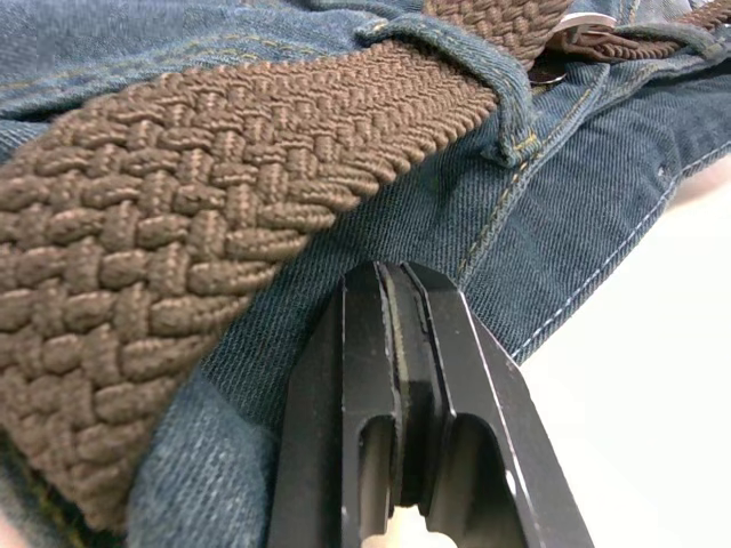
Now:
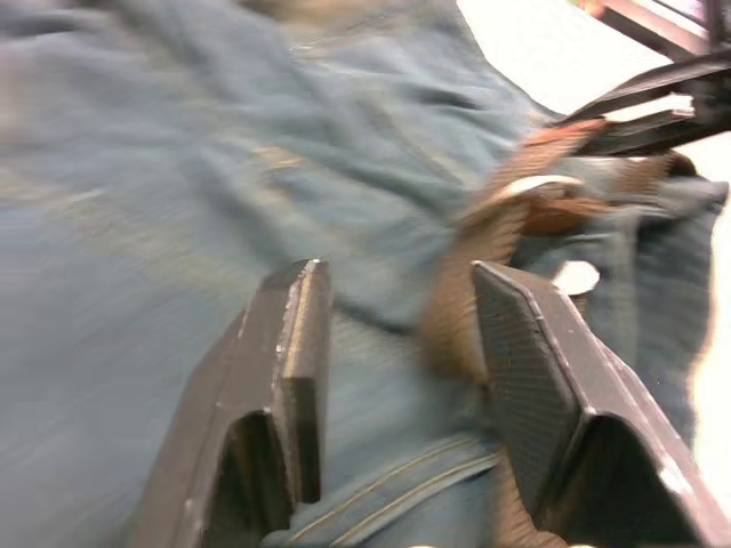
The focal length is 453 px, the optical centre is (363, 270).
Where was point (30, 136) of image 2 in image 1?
out of view
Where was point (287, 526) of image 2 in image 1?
on the gripper
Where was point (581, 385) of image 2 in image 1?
on the gripper
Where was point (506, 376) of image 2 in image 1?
on the gripper
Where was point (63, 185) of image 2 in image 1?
out of view
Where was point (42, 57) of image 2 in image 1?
out of view
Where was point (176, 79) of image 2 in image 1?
out of view
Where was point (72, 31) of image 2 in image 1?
out of view
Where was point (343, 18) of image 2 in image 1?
out of view
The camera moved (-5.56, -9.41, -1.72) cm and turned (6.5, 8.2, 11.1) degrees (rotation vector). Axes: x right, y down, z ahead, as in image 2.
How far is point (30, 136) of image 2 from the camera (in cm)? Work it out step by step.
Match in image 1: out of view, so can't triangulate
Depth ≈ 17.8 cm
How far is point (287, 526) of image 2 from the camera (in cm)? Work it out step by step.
Match in image 1: it moves with the camera, so can't triangulate
Depth ≈ 6.6 cm
